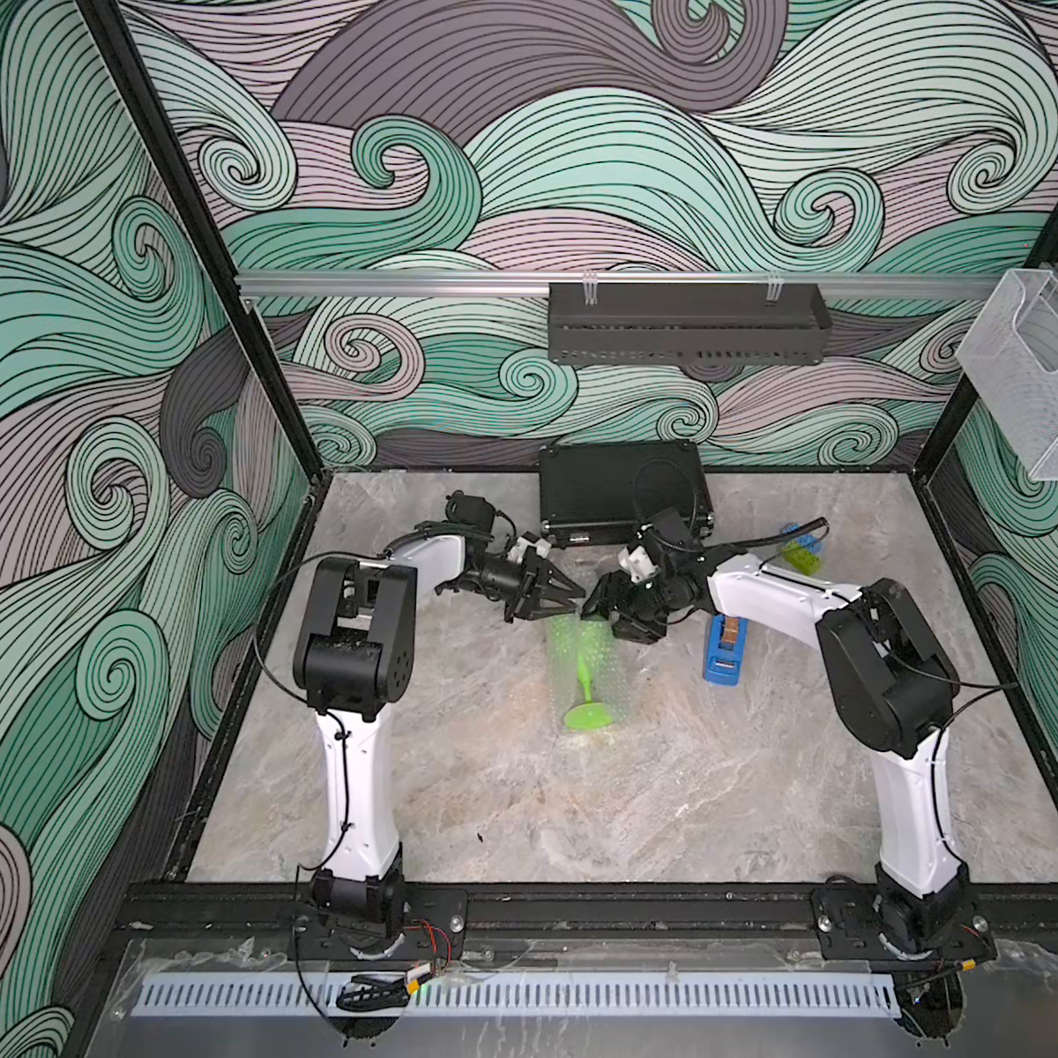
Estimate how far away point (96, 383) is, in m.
0.735
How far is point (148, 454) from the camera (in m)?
0.818
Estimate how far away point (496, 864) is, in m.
0.798
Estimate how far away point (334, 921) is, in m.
0.688
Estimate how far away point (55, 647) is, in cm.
68.1
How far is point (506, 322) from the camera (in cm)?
104.3
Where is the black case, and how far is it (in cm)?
(625, 506), 81.6 cm
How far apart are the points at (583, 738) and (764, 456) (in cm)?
66.6
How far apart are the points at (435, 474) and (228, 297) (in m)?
0.442
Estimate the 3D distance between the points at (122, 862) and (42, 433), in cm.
51.2
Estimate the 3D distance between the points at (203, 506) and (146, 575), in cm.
15.0
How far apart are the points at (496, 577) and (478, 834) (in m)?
0.328
